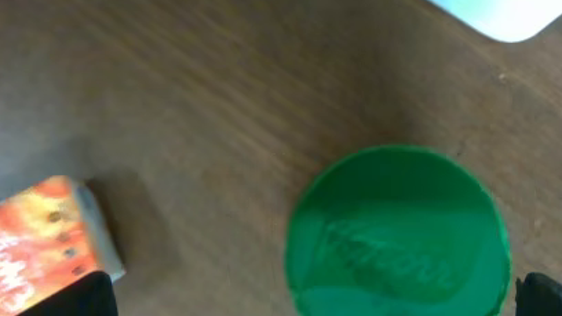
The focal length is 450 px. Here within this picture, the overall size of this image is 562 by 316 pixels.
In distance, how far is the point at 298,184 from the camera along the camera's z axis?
216 mm

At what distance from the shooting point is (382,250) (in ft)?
0.422

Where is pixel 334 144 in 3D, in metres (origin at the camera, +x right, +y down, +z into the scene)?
(0.026, -0.007, 0.216)

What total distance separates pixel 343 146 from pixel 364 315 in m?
0.101

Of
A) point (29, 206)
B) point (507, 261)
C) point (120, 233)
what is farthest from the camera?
point (120, 233)

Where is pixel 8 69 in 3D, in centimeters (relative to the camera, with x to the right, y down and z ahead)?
(-13.5, -4.4, 22.8)

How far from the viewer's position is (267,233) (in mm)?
216

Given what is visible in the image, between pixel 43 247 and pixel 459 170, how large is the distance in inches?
6.68

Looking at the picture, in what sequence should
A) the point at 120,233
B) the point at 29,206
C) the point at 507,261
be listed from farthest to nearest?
the point at 120,233 → the point at 29,206 → the point at 507,261

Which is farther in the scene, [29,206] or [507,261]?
[29,206]

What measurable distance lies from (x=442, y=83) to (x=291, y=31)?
0.080 m

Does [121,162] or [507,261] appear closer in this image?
[507,261]

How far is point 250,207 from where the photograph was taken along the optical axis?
0.712ft

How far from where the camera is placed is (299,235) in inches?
5.16

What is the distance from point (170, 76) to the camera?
22.3 centimetres

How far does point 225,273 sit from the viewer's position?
216mm

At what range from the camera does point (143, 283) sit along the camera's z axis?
21.8 cm

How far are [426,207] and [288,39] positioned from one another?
12.5cm

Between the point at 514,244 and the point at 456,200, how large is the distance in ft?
0.353

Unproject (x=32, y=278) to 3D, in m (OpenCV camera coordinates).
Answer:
(-0.103, 0.049, 0.194)

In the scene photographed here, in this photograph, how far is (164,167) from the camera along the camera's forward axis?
221mm

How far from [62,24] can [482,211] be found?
0.700 ft
